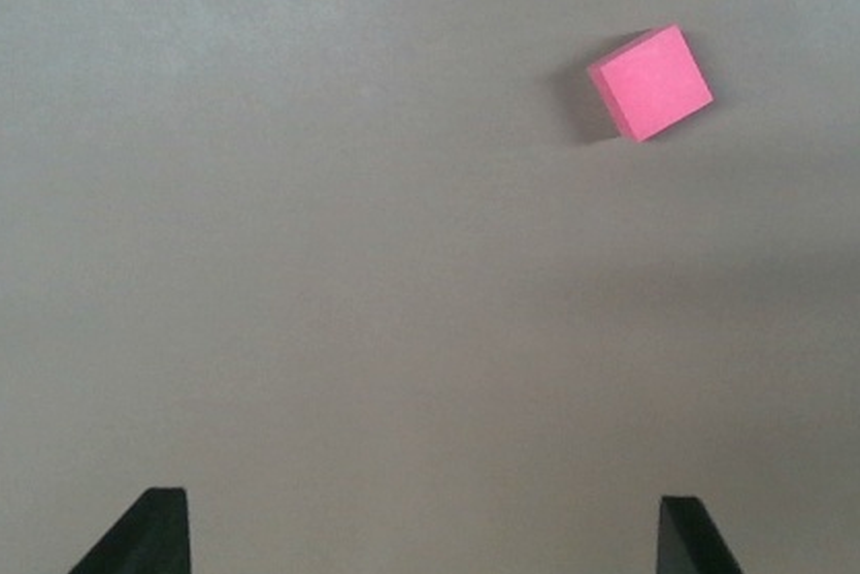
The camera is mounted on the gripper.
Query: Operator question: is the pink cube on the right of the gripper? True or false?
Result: true
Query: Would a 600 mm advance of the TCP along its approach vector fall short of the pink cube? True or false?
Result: false
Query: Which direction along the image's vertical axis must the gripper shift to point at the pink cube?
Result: up
